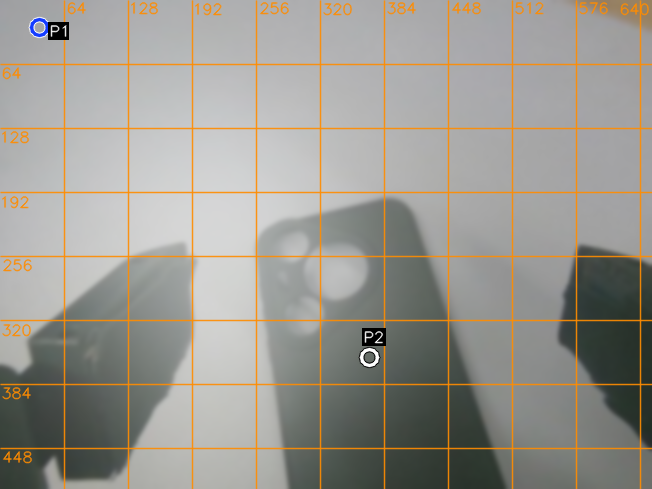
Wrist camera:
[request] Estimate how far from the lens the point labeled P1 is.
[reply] About 33.6 centimeters.
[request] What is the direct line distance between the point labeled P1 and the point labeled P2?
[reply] About 35.2 centimeters.
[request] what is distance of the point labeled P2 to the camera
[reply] About 17.9 centimeters.
